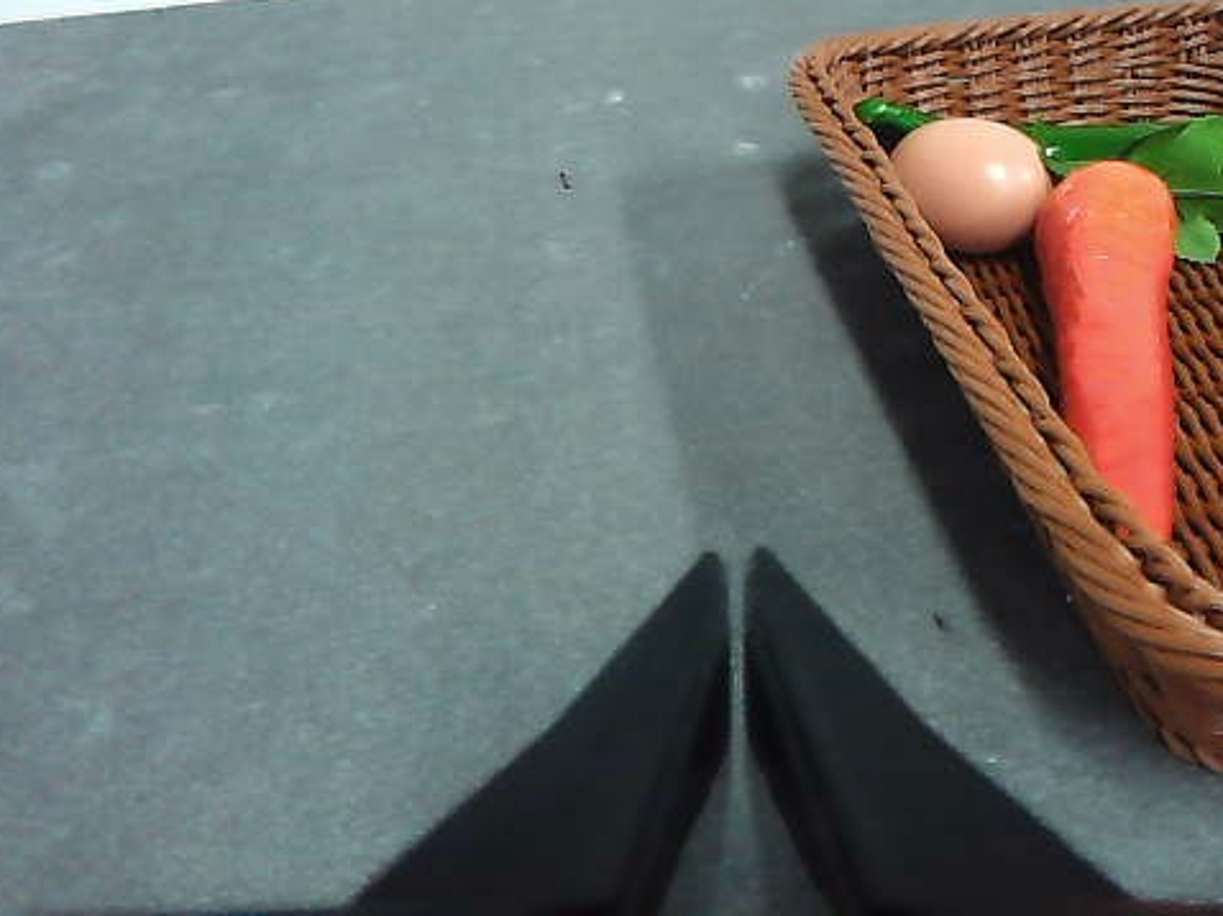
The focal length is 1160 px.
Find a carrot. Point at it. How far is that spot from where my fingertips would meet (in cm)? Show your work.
Where the fingertips would meet: pixel (747, 582), depth ≈ 12.3 cm
Carrot: pixel (1109, 223), depth ≈ 33.3 cm
Forward = object depth − fingertip depth = 33.3 − 12.3 = 21.0 cm
Right of the fingertips ≈ 10.5 cm
Down from the fingertips ≈ -5.2 cm
Total distance = √(forward² + right² + down²) = √(21.0² + 10.5² + (-5.2)²) = 24.0 cm
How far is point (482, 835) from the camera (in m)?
0.073
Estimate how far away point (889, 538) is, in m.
0.306
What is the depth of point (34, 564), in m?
0.312
